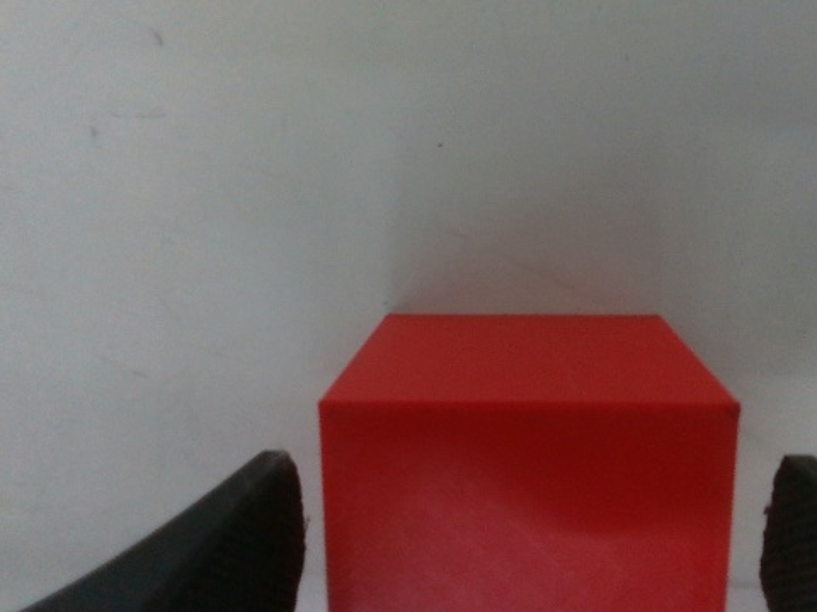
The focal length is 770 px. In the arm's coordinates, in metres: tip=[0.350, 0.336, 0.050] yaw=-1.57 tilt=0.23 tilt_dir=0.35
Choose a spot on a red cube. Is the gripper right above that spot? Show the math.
Red cube: pixel (530, 468)
Where the gripper would land: (533, 509)
Error right in the image ≈ 0.000 m
Error up in the image ≈ 0.014 m
Image right, in the arm's axes = (cos(yaw), sin(yaw)) = (cos(-1.57), sin(-1.57)) = (0.001, -1.000)
Image up, in the arm's axes = (-sin(yaw), cos(yaw)) = (1.000, 0.001)
Move = error right × image right + error up × image up = 0.000 × (0.001, -1.000) + 0.014 × (1.000, 0.001) = (0.014, 0.000) m
Target = tip + move = (0.350, 0.336) + (0.014, 0.000) = (0.364, 0.336) m
Length of the move = √(0.014² + 0.000²) = 0.014 m
Lined up (within 0.02 m)? 0.014 < 0.02, so yes
